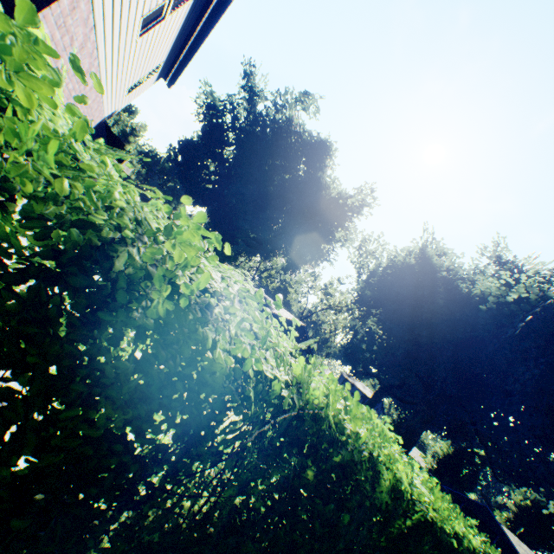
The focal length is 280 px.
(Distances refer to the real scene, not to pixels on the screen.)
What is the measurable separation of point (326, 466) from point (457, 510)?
541cm

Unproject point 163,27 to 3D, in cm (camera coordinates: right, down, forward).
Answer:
(-257, -565, 626)

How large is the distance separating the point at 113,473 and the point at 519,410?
31.4 m

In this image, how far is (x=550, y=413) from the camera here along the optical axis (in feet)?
60.6

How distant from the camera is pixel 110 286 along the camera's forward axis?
103cm

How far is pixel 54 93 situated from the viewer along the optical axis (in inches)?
33.1

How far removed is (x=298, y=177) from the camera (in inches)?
1427

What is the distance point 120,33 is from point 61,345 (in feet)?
20.8

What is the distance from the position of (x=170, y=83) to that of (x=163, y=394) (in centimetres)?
1465

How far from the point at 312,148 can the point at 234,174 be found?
1134cm

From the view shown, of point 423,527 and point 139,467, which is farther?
point 423,527

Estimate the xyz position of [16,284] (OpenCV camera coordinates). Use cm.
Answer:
(-88, 2, 94)

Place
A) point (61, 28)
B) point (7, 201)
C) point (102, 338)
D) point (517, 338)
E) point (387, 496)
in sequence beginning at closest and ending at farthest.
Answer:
point (7, 201) < point (102, 338) < point (387, 496) < point (61, 28) < point (517, 338)

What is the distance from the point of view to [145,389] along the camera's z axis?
3.89 ft

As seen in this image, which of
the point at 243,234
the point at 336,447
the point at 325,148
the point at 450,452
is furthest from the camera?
the point at 450,452

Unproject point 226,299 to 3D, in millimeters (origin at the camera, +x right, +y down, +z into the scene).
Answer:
(-262, 114, 1432)

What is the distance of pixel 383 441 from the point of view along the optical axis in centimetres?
286

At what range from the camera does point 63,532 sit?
1187 mm

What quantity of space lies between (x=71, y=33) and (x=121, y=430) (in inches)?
206

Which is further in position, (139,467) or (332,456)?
(332,456)

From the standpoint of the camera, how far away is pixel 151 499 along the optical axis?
4.35 ft

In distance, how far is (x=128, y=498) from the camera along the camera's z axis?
57.0 inches

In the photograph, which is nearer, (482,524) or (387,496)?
(387,496)
